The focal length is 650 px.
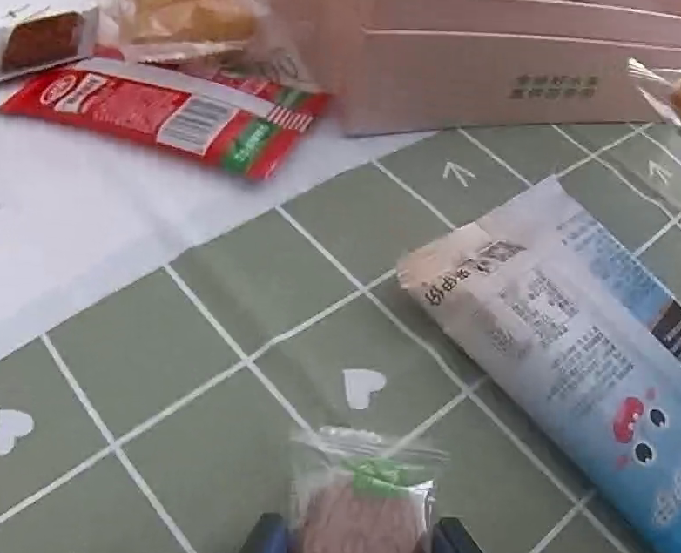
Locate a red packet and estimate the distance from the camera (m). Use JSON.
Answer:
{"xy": [170, 120], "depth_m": 0.250}

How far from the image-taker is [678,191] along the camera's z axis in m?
0.283

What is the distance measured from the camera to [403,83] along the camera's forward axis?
25.4cm

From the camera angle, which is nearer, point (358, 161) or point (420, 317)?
point (420, 317)

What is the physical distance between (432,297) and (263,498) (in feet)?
0.266

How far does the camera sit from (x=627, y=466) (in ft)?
0.558

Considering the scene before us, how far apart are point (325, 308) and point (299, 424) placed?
0.141ft

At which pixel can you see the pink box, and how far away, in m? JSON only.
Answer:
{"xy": [528, 70], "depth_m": 0.266}

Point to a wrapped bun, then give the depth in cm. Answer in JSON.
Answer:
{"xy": [186, 10], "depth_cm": 25.3}

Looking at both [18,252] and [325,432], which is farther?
[18,252]

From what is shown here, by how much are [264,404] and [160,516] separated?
0.148 ft

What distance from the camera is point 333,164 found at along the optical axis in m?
0.258

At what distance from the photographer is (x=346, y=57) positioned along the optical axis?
0.250m

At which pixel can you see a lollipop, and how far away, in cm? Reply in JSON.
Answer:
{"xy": [360, 541], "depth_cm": 13.2}

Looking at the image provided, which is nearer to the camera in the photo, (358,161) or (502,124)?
(358,161)

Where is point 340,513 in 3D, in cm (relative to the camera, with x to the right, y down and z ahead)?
(0.0, 5.1, 13.5)

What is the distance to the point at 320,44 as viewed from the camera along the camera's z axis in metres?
0.274

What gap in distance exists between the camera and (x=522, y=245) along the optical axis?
0.215m

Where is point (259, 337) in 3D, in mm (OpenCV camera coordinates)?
(-25, 19, 201)

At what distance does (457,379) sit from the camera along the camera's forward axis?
7.86 inches

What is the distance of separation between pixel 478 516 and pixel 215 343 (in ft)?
0.309
